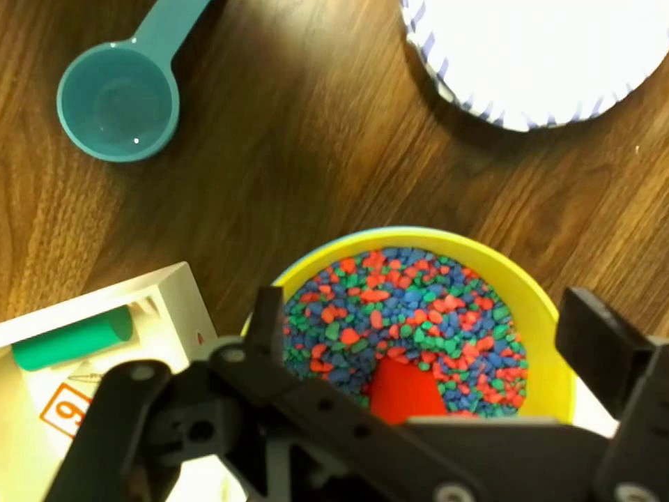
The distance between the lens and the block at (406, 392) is 26.2 cm.
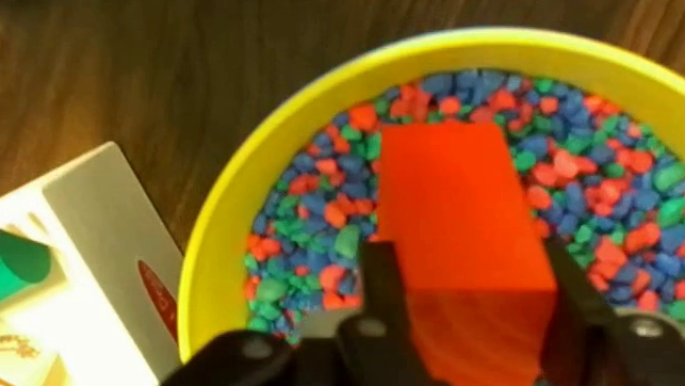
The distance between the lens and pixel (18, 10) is 27.8 cm.
